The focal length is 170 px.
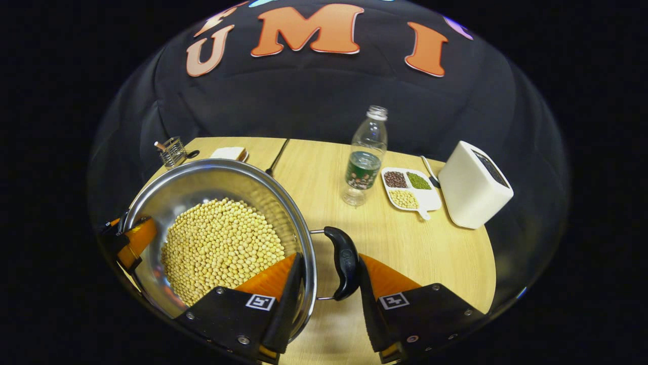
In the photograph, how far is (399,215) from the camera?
1.133 feet

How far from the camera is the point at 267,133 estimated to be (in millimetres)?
580

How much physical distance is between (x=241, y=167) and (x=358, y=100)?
49.9 centimetres

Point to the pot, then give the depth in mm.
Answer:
(202, 177), 185 mm

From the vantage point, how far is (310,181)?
413 millimetres

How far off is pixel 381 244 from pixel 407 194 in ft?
0.526

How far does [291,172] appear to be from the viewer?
0.430 meters

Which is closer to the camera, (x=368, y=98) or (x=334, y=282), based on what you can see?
(x=334, y=282)

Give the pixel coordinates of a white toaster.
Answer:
[475,185]

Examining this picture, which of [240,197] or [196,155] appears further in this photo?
[196,155]

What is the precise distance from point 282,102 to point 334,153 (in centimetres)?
27.8

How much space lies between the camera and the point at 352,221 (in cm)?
32.9

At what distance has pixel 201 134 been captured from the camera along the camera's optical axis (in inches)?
22.15

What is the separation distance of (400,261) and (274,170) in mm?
396

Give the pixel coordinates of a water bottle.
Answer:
[365, 157]

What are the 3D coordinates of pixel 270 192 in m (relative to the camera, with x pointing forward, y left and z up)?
(0.170, 0.060, -0.008)

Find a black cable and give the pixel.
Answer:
[277,157]

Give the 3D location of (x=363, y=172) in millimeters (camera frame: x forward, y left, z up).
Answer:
(290, -71, 30)

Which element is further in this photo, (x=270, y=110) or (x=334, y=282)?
(x=270, y=110)

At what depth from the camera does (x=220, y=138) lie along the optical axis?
566 mm

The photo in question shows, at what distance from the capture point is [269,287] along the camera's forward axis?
8.0cm
